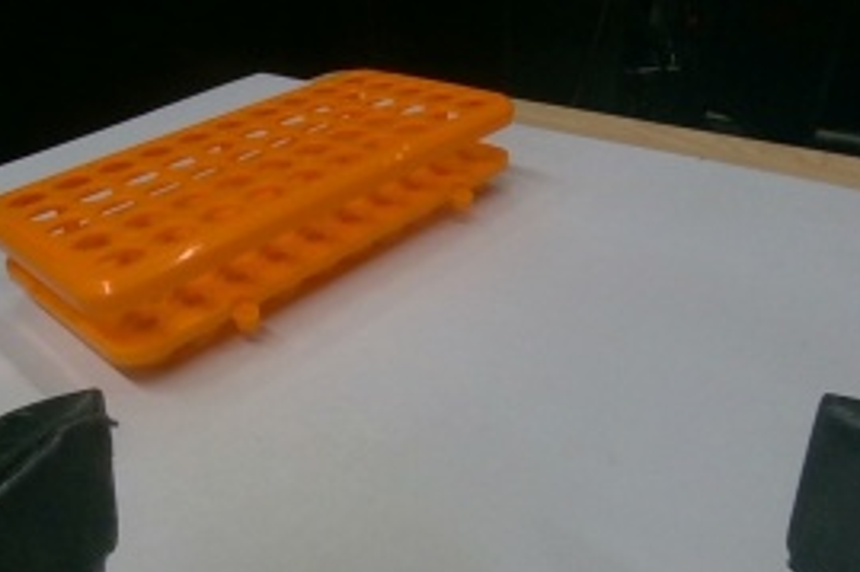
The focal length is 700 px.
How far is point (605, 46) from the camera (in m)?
1.43
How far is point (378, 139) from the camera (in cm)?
33.0
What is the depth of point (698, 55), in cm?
182.2
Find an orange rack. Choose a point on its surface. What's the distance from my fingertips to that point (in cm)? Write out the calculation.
Where the fingertips would meet: pixel (434, 420), depth ≈ 11.2 cm
Orange rack: pixel (183, 228), depth ≈ 27.3 cm
Ahead = object depth - fingertip depth = 27.3 - 11.2 = 16.1 cm
Right of the fingertips ≈ -8.5 cm
Down from the fingertips ≈ -6.6 cm
Distance = sqrt(ahead^2 + right^2 + down^2) = sqrt(16.1^2 + (-8.5)^2 + (-6.6)^2) = 19.4 cm
